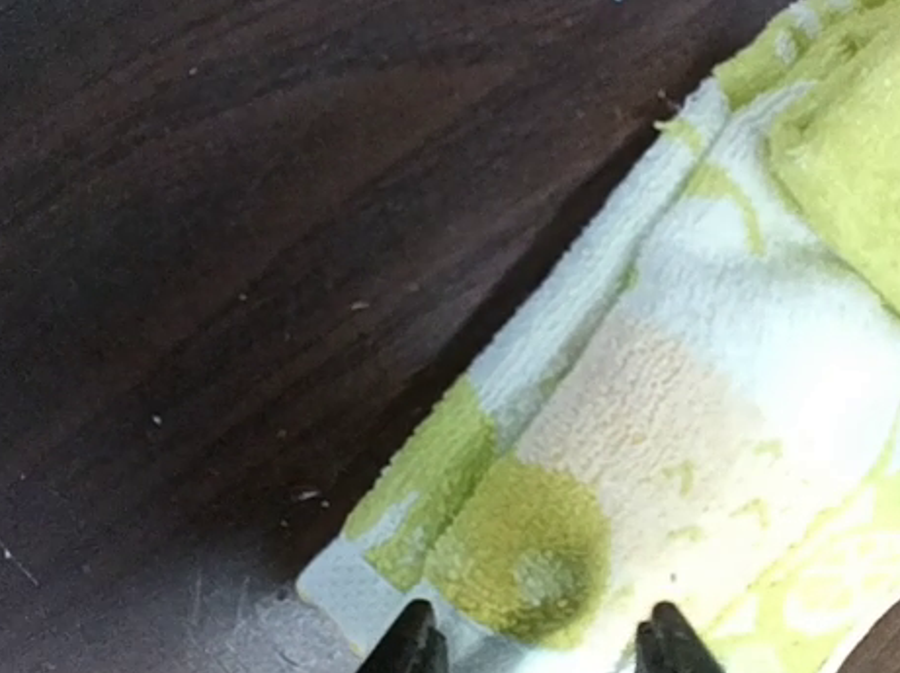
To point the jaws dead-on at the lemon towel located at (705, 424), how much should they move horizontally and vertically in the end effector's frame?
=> 2.8 cm to the right, 2.1 cm up
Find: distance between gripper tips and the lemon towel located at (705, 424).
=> roughly 4.5 cm
